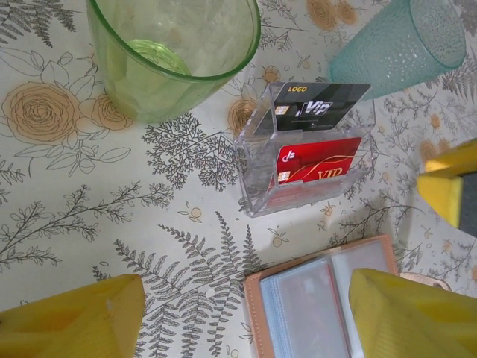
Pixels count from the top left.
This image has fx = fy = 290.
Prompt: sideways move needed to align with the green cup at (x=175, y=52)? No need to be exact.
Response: Left by 5 centimetres

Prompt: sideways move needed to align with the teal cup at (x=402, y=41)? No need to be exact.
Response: Right by 12 centimetres

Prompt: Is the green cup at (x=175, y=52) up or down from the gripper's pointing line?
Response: Up

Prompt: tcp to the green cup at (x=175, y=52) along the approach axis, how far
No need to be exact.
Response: 17 centimetres

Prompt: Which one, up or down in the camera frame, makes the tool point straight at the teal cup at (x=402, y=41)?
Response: Up

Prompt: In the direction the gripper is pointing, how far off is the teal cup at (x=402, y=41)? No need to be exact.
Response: 18 centimetres

